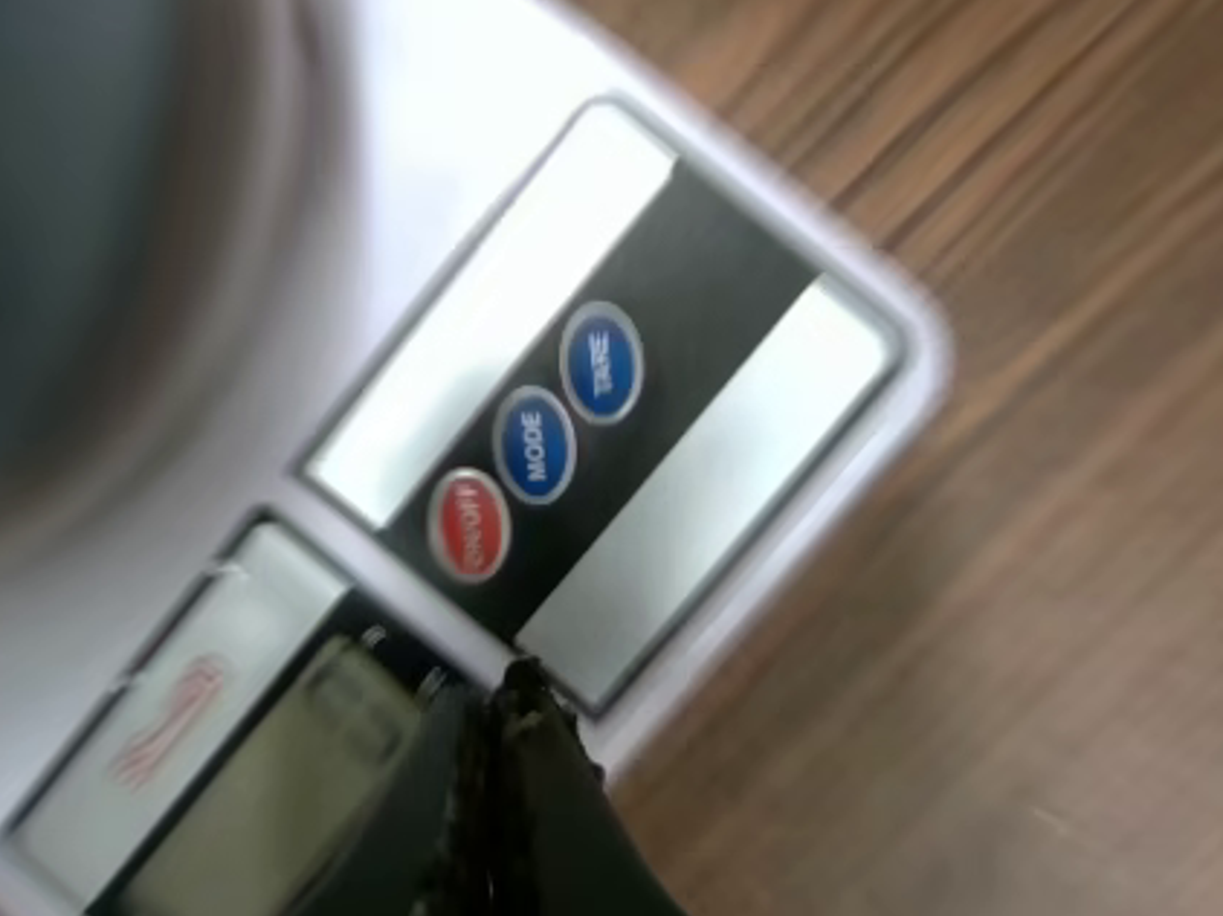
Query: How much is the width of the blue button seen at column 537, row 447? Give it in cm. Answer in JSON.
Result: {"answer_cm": 1.1}
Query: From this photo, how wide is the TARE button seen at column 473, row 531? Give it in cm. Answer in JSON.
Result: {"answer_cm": 1.1}
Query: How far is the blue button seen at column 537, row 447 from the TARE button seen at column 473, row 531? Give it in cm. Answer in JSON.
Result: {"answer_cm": 1.5}
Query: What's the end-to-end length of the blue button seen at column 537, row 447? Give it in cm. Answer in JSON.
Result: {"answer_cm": 1.6}
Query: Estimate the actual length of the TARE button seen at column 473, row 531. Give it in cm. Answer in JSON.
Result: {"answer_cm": 1.5}
